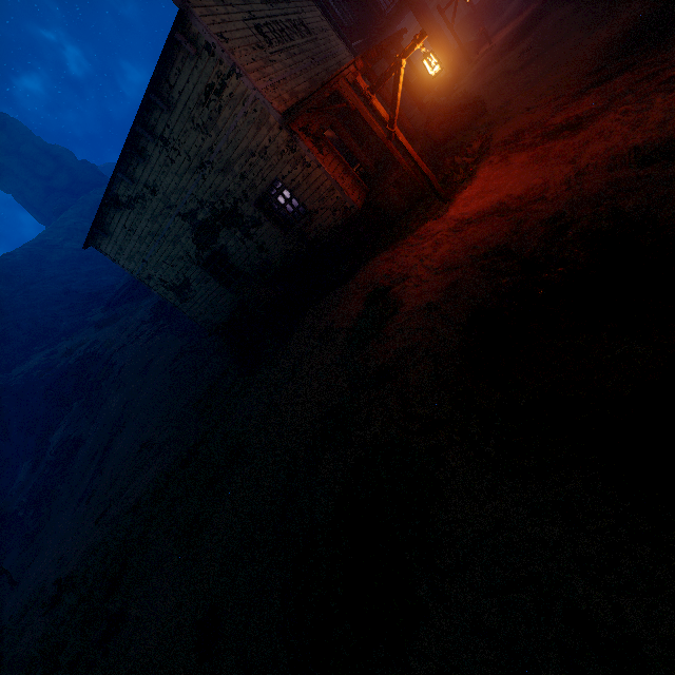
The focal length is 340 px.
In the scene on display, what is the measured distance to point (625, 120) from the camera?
5289 mm

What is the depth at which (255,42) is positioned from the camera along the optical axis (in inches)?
377

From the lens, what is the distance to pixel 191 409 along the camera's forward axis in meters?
13.5

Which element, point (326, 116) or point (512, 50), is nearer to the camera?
point (326, 116)

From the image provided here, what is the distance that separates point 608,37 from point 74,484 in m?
30.0

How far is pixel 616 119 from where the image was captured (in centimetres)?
550

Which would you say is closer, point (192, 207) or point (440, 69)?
point (440, 69)

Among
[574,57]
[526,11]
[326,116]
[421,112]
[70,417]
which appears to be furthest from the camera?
[70,417]

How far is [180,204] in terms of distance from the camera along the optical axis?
1166 centimetres

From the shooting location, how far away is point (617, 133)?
5230 millimetres

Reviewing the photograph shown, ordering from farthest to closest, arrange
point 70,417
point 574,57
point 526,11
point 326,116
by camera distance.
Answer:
point 70,417 > point 526,11 > point 326,116 > point 574,57

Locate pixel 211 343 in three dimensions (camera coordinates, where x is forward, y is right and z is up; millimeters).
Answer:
(20625, -7702, -354)

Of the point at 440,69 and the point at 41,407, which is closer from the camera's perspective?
the point at 440,69

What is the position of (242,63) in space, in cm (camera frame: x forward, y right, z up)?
(863, -244, 700)

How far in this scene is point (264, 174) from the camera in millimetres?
10203

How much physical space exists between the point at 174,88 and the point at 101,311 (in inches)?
1417

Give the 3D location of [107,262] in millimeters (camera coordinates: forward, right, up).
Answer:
(54500, -37213, 12177)

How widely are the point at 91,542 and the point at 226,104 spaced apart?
46.4 feet

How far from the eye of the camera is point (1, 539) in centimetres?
2286

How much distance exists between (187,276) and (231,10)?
8749mm

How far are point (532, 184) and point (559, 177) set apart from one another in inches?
20.7

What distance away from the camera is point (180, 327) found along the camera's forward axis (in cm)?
2559

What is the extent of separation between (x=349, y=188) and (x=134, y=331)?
80.3 feet
